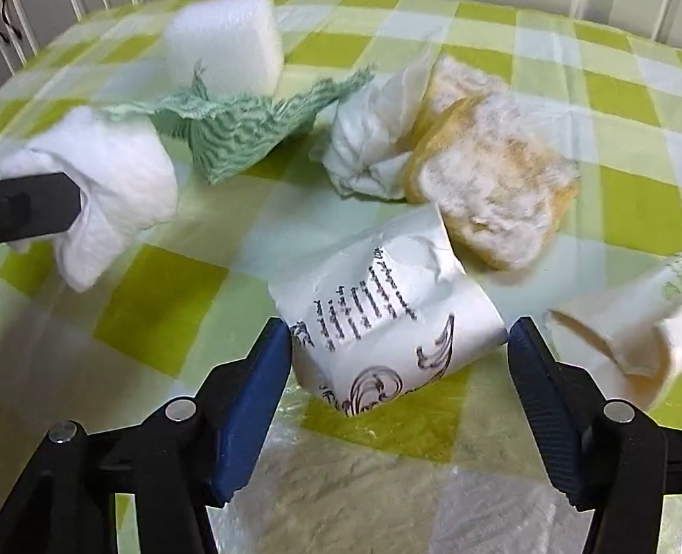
**Question:** Pixel 493,13 from pixel 664,352, distance? I need it in metres.
**Answer:** Taking depth into account, pixel 493,13 and pixel 664,352 are 0.339 m apart.

**Question:** please estimate depth for pixel 664,352
I need it in metres.
**Answer:** The depth of pixel 664,352 is 0.100 m.

**Question:** Compare the depth of pixel 89,28 and pixel 277,239; which is closer to the camera?
**Answer:** Of the two, pixel 89,28 and pixel 277,239, the one nearest the camera is pixel 277,239.

**Question:** Work out whether pixel 493,13 or pixel 305,332 is the more distant one.
**Answer:** Between pixel 493,13 and pixel 305,332, the object deeper in the scene is pixel 493,13.

**Question:** How far is pixel 89,28 away from pixel 384,199? I need it in metres.
**Answer:** distance from pixel 89,28 to pixel 384,199 is roughly 0.512 m

**Question:** I'd like the distance from the camera to pixel 384,199. I need it in metres.
**Answer:** The distance between the lens and pixel 384,199 is 0.205 m.

**Question:** Distance of pixel 299,532 from camera < 0.2 m?
**Answer:** yep

**Question:** Give the 3D distance separating pixel 299,532 and pixel 277,239. I need it in metres.
**Answer:** The distance of pixel 299,532 from pixel 277,239 is about 0.129 m.

